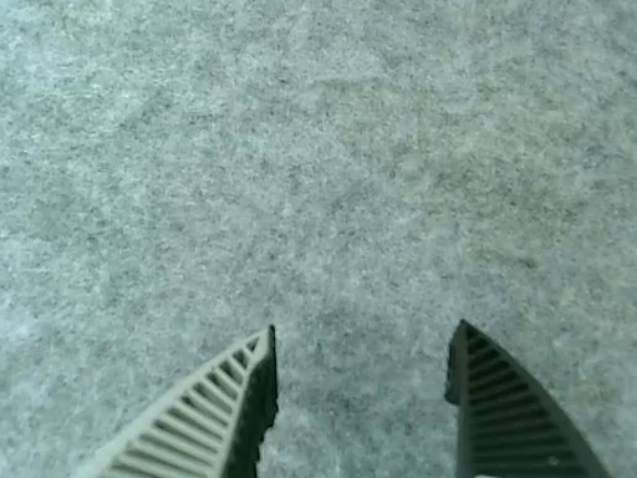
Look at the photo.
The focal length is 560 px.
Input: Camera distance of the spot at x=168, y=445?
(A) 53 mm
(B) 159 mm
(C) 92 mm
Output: (C)
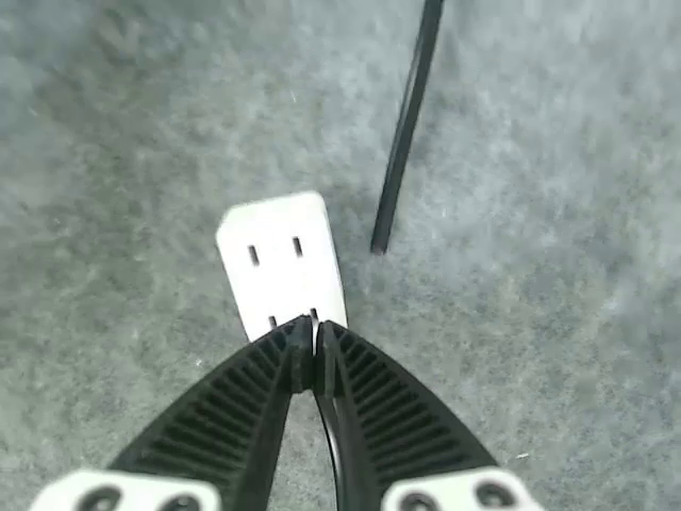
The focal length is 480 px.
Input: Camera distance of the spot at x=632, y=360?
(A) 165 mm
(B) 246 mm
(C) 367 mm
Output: (A)
